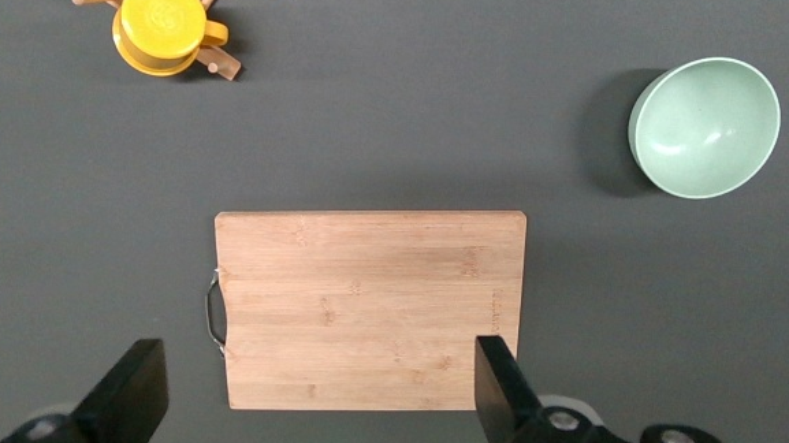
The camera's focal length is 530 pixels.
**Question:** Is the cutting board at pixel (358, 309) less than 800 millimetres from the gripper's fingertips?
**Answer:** yes

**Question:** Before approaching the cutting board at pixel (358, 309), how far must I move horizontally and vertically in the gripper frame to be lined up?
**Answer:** right by 13 millimetres, down by 128 millimetres

